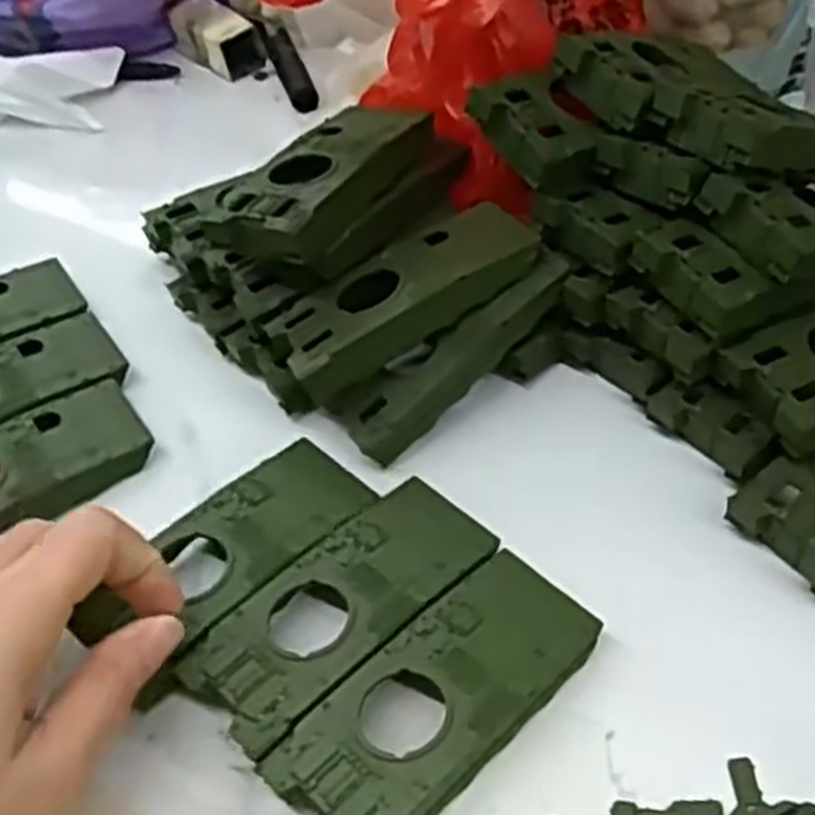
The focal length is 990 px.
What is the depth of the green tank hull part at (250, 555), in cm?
34.5
